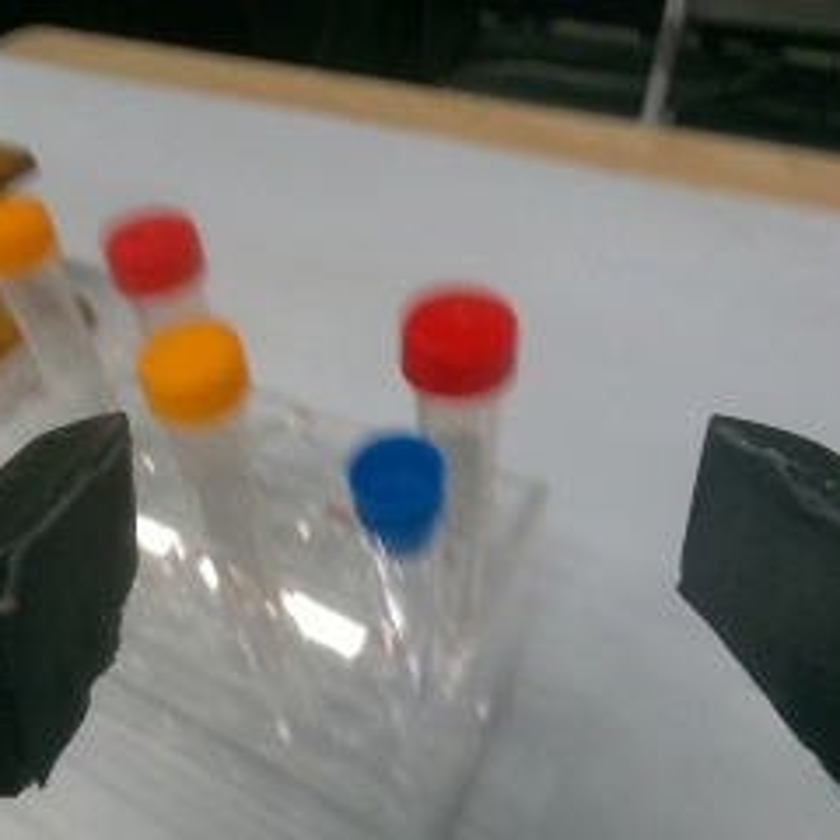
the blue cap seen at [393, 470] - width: 0.6 in
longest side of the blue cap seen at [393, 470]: 0.8 in
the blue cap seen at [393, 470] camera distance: 5.0 in
